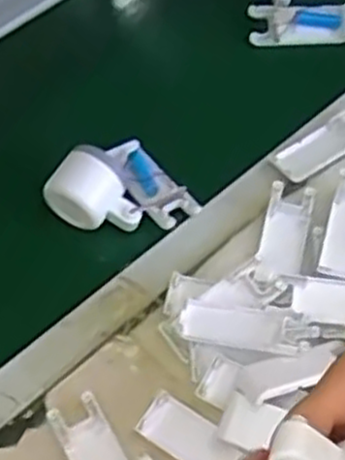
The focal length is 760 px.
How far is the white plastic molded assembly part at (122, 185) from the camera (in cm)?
67.8
